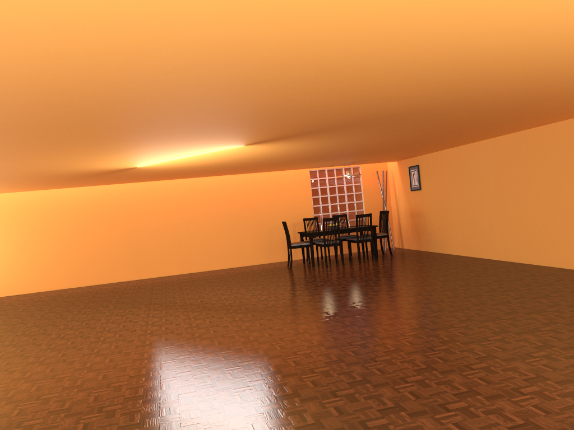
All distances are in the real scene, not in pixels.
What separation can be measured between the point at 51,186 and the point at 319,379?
20.2 feet

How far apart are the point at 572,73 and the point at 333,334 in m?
2.48

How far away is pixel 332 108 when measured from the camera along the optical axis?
356cm

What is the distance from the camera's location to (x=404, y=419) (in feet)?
7.64

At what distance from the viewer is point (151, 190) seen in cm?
901

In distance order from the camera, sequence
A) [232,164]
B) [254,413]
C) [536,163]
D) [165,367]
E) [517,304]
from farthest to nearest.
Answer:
[232,164] > [536,163] > [517,304] > [165,367] > [254,413]

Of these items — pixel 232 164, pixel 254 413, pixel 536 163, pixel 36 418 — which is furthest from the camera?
pixel 232 164

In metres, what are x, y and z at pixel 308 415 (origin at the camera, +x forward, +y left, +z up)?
(2.48, -0.11, -1.00)

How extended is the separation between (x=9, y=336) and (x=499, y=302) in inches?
189

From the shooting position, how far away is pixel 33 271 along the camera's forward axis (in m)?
8.54

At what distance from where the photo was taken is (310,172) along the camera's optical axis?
975cm

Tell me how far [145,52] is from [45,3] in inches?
21.1

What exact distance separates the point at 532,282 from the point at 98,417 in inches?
174

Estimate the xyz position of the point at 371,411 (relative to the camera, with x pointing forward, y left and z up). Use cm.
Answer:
(246, -42, -97)

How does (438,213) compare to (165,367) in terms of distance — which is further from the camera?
(438,213)

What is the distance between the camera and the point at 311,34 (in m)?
1.96

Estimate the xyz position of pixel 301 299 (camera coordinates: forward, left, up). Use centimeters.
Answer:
(553, -16, -94)

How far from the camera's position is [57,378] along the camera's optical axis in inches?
138

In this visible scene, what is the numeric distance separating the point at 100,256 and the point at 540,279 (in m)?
6.94

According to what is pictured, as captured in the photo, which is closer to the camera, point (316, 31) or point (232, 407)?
point (316, 31)

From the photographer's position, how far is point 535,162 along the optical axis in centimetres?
615

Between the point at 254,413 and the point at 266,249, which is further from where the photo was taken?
the point at 266,249

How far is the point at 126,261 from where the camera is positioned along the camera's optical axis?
8.90 meters
